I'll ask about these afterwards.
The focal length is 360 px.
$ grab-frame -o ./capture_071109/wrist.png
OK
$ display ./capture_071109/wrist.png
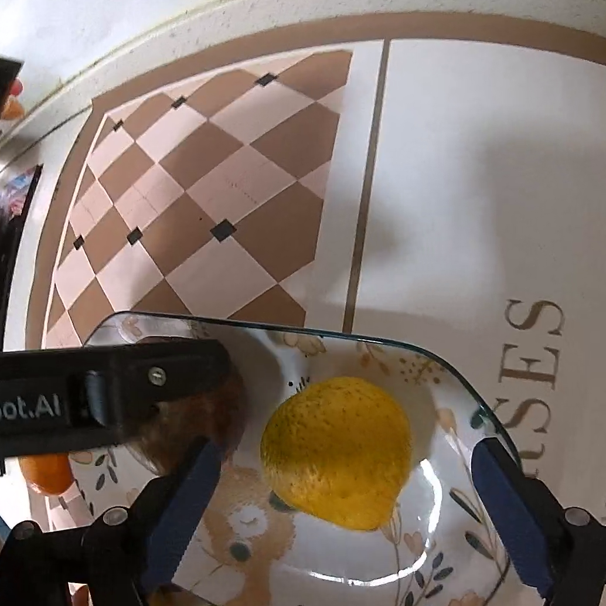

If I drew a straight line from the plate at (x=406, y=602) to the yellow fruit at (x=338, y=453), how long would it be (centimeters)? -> approximately 10.3 cm
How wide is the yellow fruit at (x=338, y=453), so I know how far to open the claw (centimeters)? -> approximately 5.3 cm
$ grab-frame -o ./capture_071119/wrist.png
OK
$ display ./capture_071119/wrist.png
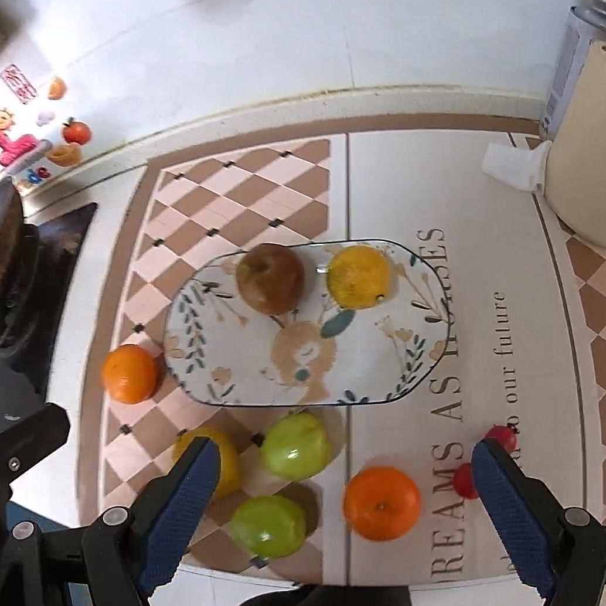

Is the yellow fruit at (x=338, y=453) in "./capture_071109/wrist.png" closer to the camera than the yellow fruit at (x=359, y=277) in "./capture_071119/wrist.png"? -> yep
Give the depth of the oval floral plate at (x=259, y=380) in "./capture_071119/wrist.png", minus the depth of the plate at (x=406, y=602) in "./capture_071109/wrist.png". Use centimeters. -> 19.1 cm
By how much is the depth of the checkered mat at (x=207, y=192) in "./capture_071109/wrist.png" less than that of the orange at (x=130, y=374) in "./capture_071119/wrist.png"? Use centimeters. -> 11.5 cm
